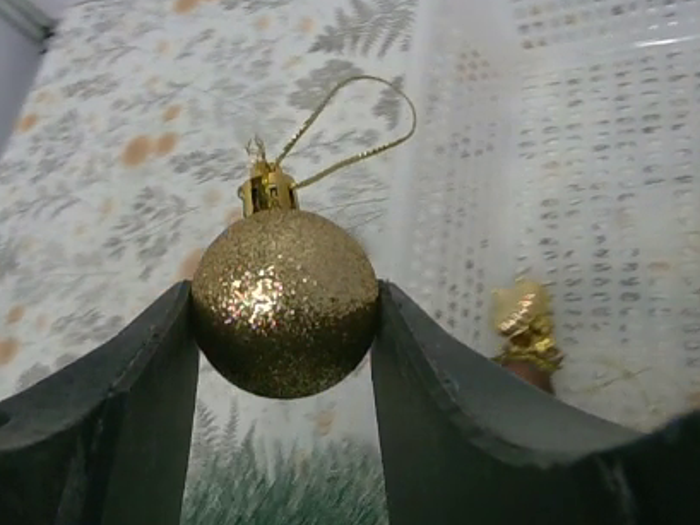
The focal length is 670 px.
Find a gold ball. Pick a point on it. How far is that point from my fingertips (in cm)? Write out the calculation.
Where the fingertips would meet: pixel (281, 301), depth: about 14.9 cm
Gold ball: pixel (284, 284), depth: about 12.0 cm
Ahead = object depth - fingertip depth = 12.0 - 14.9 = -2.9 cm
Right of the fingertips: about 0.1 cm
Down from the fingertips: about -0.7 cm
Straight-line distance = sqrt(ahead^2 + right^2 + down^2) = sqrt((-2.9)^2 + 0.1^2 + (-0.7)^2) = 3.0 cm
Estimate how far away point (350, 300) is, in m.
0.123
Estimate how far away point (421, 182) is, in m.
0.404
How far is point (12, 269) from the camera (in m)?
0.731
